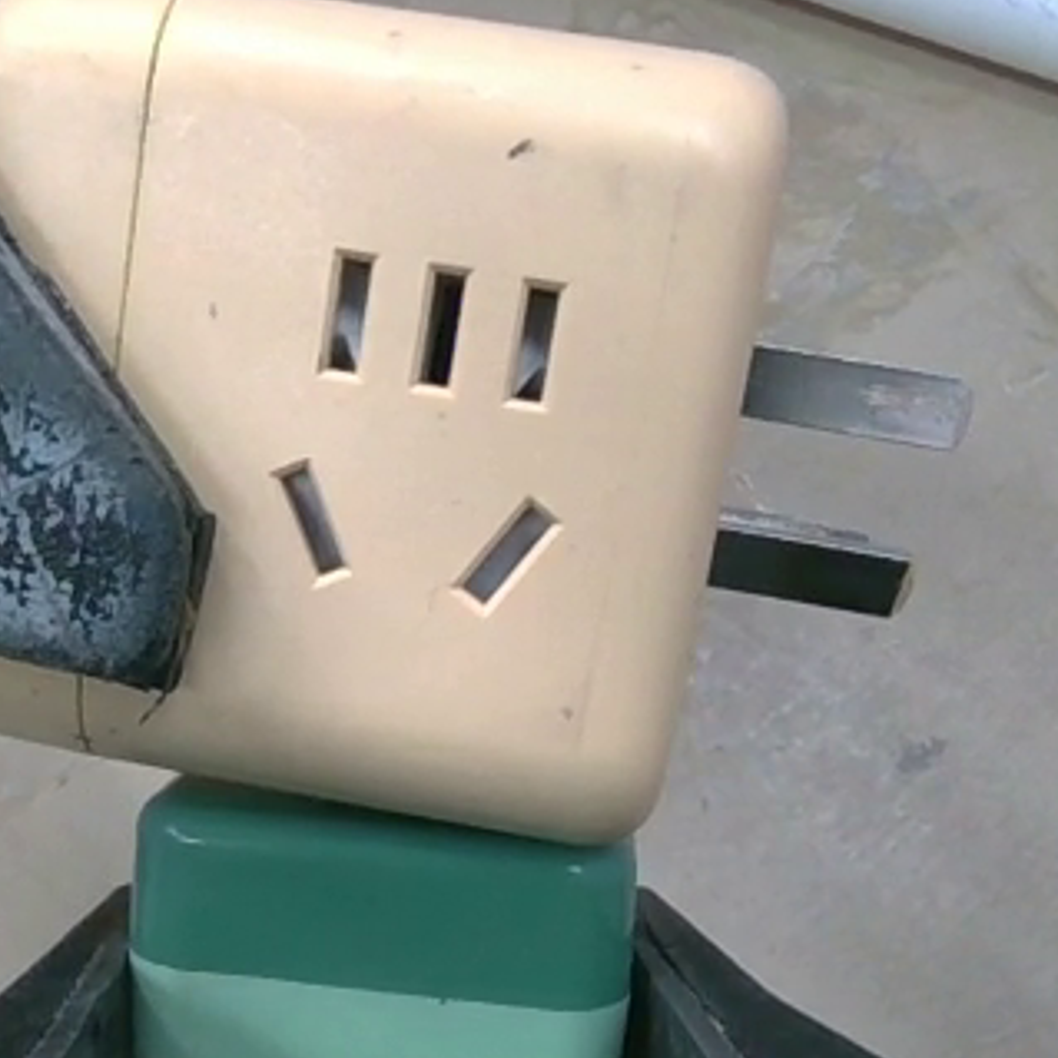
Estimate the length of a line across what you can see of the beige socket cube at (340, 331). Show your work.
Actual size ≈ 5.5 cm
Edges: (269, 789), (390, 12)
Size in pixels = √((390 − 269)² + (789 − 12)²) = 786 px
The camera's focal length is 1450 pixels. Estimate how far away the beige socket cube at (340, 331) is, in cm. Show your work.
Depth = focal length × actual size ÷ size in pixels = 1450 × 5.5 ÷ 786 = 10.1 cm
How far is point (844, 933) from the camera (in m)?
0.266
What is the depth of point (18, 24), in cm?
9.8
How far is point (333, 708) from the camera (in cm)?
10.3
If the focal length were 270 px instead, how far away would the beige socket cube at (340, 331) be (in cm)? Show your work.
Depth = focal length × actual size ÷ size in pixels = 270 × 5.5 ÷ 786 = 1.9 cm
